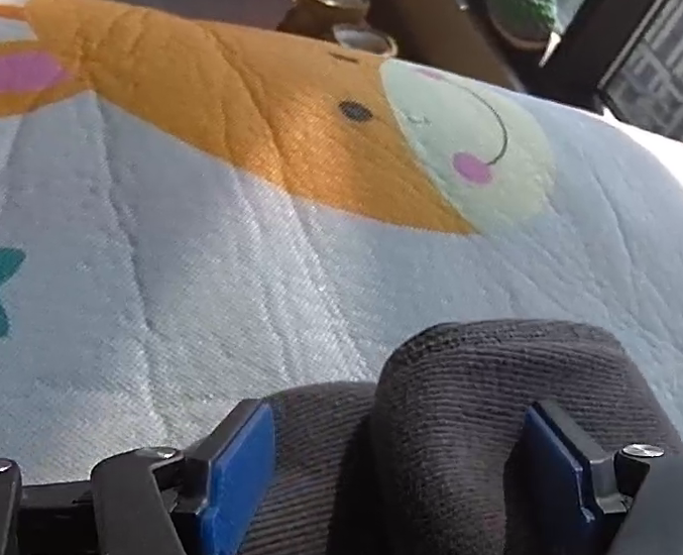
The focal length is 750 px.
**Question:** Would pixel (482, 467) be farther from the viewpoint than pixel (4, 131)?
**Answer:** No.

**Question:** Would pixel (357, 526) be farther from the viewpoint than pixel (265, 274)?
**Answer:** No.

**Question:** Would pixel (338, 183) be farther from the viewpoint than pixel (417, 401)?
**Answer:** Yes.

**Question:** How far is pixel (220, 73) from where the picture was taken in millimetres? A rough figure will do.
**Answer:** Around 287mm.

**Question:** Between pixel (265, 274) and pixel (220, 73), what's the distance in millimetres? A rough figure will do.
**Answer:** Around 100mm.

